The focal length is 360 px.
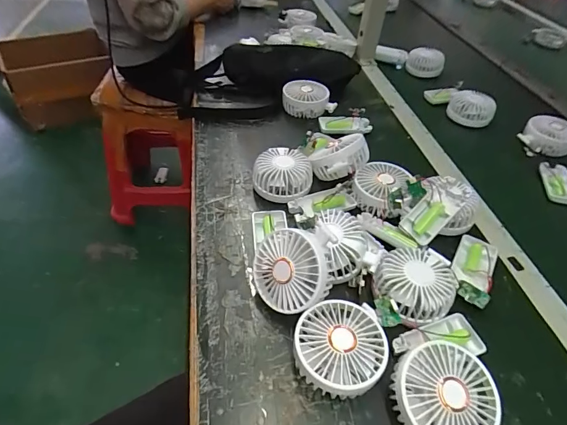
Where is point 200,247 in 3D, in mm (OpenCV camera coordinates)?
(-106, 45, 465)

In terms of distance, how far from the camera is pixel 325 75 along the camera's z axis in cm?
75.9

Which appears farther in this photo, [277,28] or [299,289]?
[277,28]

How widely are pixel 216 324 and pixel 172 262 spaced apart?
3.402 ft

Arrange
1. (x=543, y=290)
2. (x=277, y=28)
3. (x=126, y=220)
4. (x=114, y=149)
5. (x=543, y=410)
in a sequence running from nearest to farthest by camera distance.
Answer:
(x=543, y=410)
(x=543, y=290)
(x=277, y=28)
(x=114, y=149)
(x=126, y=220)

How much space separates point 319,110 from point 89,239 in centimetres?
121.1

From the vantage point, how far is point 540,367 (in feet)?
1.263

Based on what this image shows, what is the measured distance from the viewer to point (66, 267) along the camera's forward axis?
4.961ft

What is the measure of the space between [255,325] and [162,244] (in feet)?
3.605

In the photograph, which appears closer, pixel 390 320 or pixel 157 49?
pixel 390 320

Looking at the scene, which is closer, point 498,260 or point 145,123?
point 498,260

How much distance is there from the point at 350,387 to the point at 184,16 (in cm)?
109.2

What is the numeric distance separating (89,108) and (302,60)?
168.1cm

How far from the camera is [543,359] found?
39.2cm

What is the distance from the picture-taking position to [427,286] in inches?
15.51

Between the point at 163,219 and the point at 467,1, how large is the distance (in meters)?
1.661

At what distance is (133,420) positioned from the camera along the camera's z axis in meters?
0.418

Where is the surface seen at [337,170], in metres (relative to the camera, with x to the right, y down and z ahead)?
(0.077, -0.059, 0.518)

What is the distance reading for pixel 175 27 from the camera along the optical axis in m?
1.001

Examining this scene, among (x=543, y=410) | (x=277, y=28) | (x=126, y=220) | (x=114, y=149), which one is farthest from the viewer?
(x=126, y=220)

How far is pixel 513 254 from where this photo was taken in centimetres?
49.2

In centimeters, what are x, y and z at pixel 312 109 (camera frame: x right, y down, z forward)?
(5.7, -20.3, 71.3)

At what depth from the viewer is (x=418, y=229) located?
1.558 ft
